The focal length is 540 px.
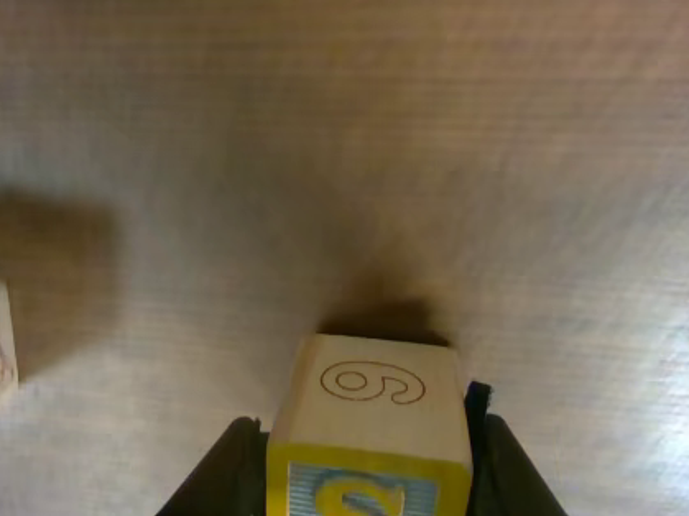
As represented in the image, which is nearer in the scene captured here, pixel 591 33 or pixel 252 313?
pixel 591 33

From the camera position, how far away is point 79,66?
97 mm

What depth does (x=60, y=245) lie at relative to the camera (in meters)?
0.11

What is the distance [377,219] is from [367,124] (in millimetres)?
17

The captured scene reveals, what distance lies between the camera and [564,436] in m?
0.11

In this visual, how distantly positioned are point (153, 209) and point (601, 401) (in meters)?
0.10

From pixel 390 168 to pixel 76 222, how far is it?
0.07 m

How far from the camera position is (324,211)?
0.326 ft

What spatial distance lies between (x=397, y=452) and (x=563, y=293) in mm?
45

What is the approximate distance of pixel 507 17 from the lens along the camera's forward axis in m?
0.08

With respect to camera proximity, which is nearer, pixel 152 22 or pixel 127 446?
pixel 152 22

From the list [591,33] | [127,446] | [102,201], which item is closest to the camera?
[591,33]

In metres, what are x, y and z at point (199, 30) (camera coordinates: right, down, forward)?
(-0.025, -0.040, 0.092)

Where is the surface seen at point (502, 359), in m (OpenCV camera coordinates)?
(0.031, 0.020, 0.104)

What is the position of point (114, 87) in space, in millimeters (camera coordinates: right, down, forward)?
(-43, -31, 97)

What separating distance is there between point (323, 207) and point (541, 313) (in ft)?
0.15

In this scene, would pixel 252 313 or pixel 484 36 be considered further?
pixel 252 313

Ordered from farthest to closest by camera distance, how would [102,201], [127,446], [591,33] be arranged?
1. [127,446]
2. [102,201]
3. [591,33]

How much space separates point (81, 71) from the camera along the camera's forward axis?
97 millimetres

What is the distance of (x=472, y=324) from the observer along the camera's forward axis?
0.337ft

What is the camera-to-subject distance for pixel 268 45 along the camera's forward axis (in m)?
0.09

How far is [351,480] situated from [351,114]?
59 mm

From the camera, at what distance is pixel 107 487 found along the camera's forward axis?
5.24 inches
